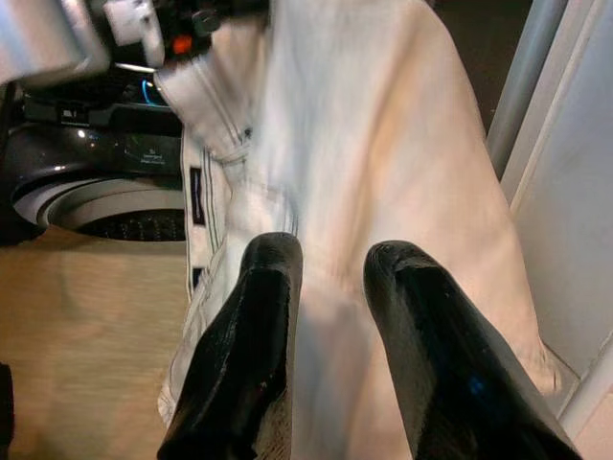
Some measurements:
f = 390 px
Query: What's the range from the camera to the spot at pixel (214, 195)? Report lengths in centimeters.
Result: 32.9 cm
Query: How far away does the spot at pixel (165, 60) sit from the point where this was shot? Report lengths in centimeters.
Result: 24.8 cm
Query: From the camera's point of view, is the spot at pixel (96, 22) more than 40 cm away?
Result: No
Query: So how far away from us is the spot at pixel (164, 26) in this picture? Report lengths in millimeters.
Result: 228 mm
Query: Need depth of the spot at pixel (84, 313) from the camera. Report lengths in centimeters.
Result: 37.1 cm
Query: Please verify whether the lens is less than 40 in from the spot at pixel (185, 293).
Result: Yes
